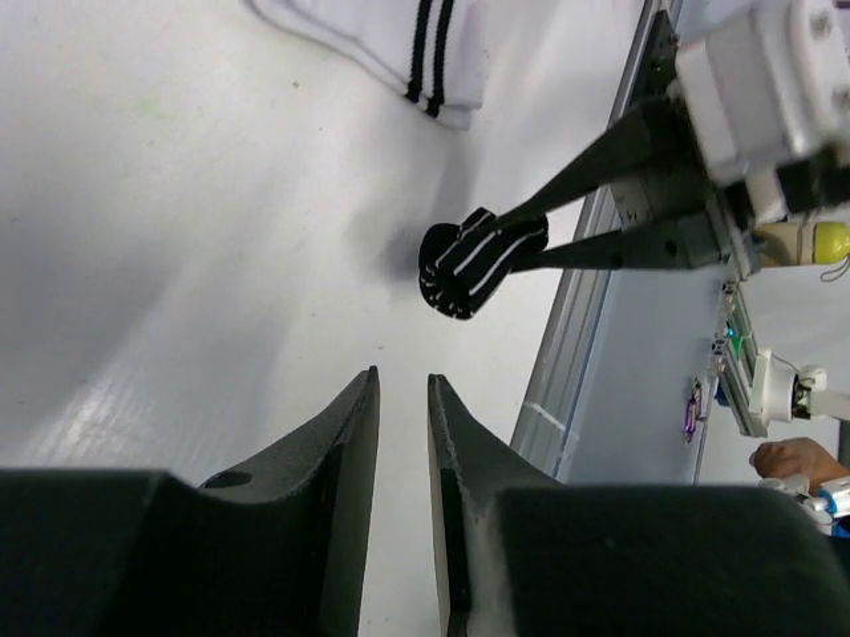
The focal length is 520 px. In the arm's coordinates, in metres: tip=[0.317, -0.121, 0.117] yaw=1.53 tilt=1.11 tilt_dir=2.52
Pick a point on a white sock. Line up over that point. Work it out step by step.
White sock: pixel (385, 33)
Going straight down, the gripper lands at: (220, 355)
Gap right in the picture ≈ 0.089 m
Gap up in the picture ≈ 0.170 m
Picture right, in the arm's axes = (cos(yaw), sin(yaw)) = (cos(1.53), sin(1.53)) = (0.041, 0.999)
Picture up, in the arm's axes = (-sin(yaw), cos(yaw)) = (-0.999, 0.041)
Move = gap right * picture right + gap up * picture up = 0.089 * (0.041, 0.999) + 0.170 * (-0.999, 0.041) = (-0.166, 0.096) m
New position = tip + move = (0.317, -0.121) + (-0.166, 0.096) = (0.151, -0.025) m
Length of the move = sqrt((-0.166)^2 + 0.096^2) = 0.192 m
Already lined up (within 0.02 m)? 0.192 >= 0.02, so no
